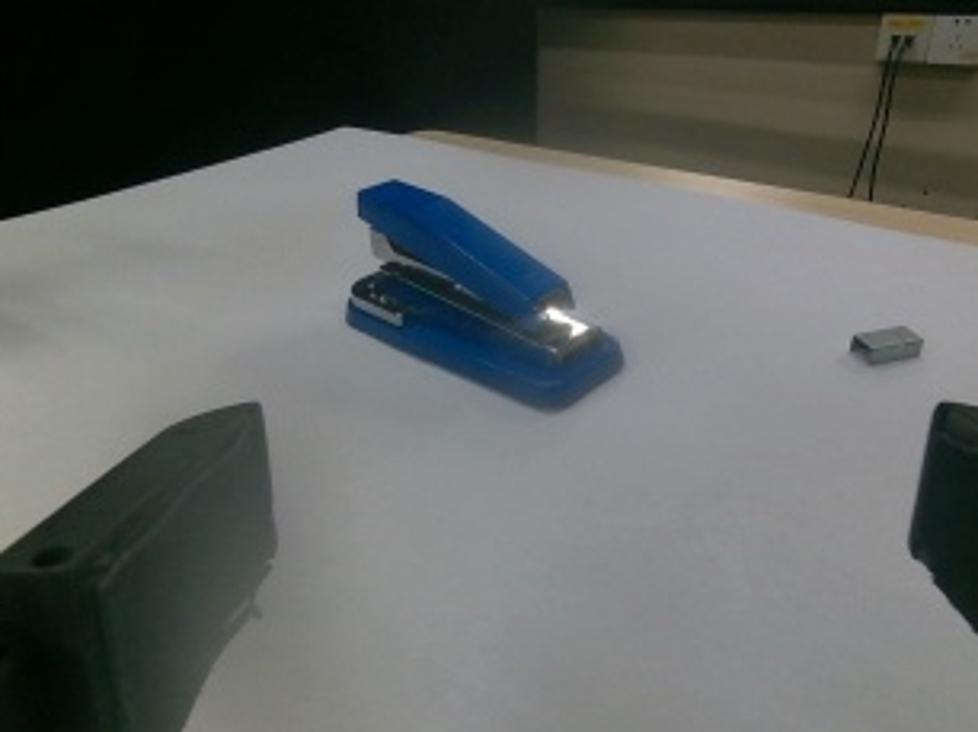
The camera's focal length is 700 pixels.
The blue stapler — depth in millimeters? Number only. 293
How far should the jaws open to grab the blue stapler in millimeters? Number only. 57
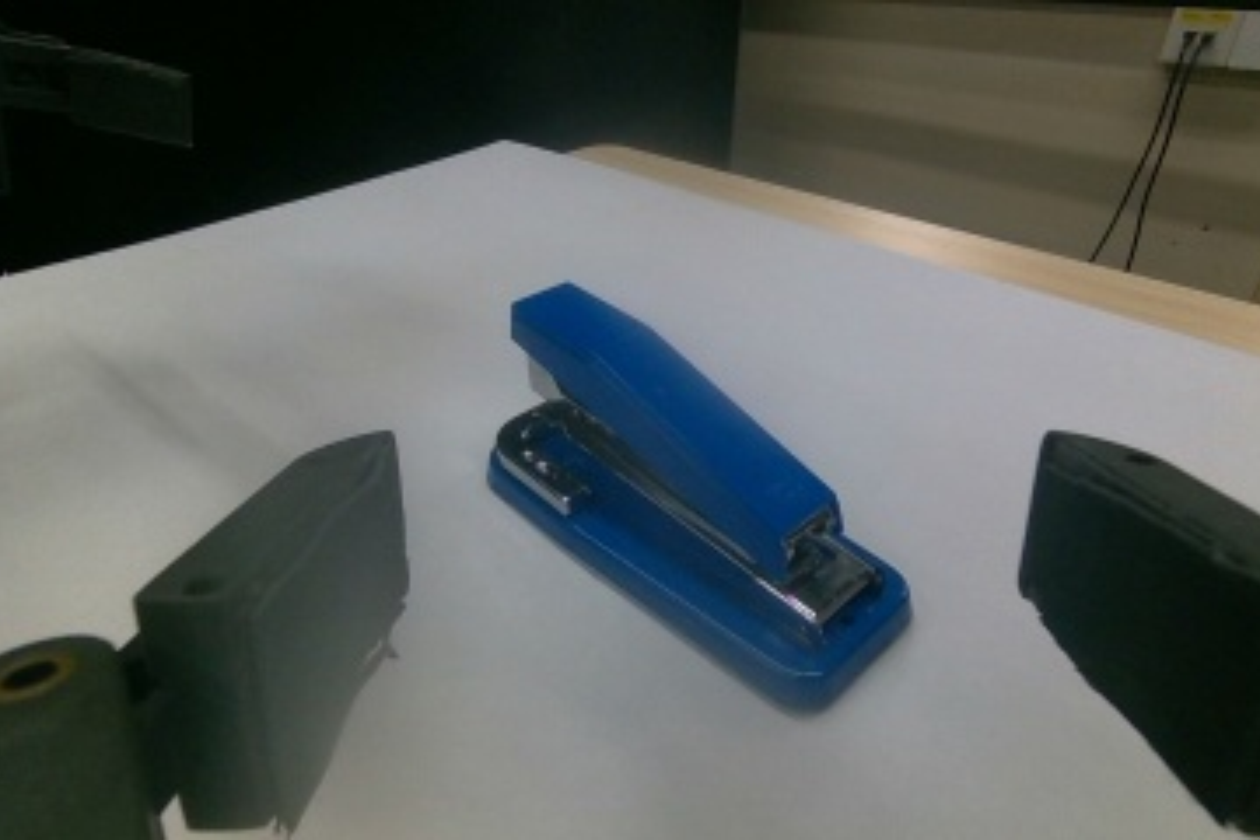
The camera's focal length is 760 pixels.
The blue stapler — depth in millimeters? Number only. 215
